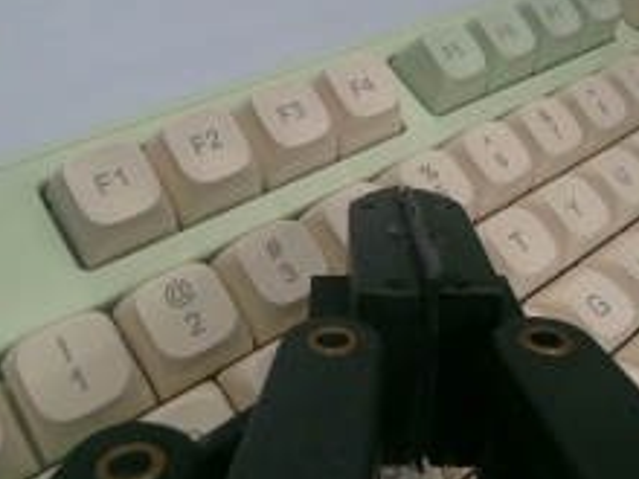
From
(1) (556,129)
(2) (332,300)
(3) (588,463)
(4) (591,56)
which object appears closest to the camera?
(3) (588,463)

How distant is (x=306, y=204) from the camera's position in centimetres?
12.6

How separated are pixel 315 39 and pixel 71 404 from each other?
0.145 metres

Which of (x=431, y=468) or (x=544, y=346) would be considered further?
(x=431, y=468)

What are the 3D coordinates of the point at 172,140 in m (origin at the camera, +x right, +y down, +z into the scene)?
(-0.027, -0.018, 0.115)

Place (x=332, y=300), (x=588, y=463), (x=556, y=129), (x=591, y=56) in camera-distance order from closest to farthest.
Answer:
(x=588, y=463)
(x=332, y=300)
(x=556, y=129)
(x=591, y=56)

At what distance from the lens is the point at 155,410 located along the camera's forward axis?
0.326 feet

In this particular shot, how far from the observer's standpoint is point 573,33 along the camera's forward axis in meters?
0.164

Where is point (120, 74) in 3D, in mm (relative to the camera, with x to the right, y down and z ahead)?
(-55, -46, 177)

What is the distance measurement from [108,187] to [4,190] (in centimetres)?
2.1

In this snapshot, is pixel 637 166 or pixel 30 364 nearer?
pixel 30 364

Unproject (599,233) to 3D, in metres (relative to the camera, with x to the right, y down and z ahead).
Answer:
(0.062, -0.001, 0.137)

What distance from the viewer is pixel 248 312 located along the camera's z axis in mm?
108

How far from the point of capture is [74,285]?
0.108 meters

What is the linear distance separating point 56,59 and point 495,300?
0.147m

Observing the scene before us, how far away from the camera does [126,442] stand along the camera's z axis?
6.1 cm

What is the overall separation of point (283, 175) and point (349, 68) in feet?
0.098

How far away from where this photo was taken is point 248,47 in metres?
0.192

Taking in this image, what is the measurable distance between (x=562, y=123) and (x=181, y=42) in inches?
4.37

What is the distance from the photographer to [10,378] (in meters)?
0.093

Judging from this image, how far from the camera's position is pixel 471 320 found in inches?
3.06

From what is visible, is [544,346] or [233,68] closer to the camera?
[544,346]

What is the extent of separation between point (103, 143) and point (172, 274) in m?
0.028
